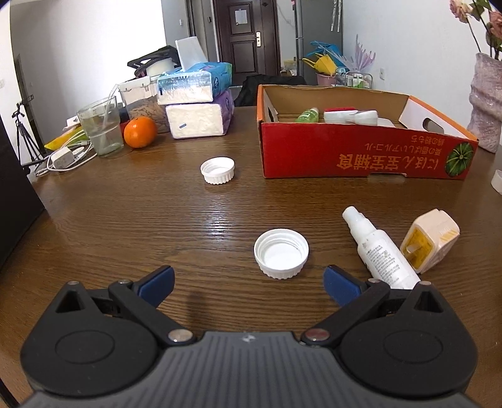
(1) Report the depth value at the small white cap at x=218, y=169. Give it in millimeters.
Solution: 279 millimeters
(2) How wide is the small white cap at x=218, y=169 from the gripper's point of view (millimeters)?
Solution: 42 millimeters
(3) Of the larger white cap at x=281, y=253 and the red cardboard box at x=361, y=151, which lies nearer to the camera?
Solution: The larger white cap
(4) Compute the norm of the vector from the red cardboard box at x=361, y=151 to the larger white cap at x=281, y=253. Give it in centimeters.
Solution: 15.5 centimeters
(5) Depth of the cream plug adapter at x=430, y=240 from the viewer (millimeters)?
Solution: 137 millimeters
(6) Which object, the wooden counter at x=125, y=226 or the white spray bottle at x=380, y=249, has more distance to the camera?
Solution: The wooden counter
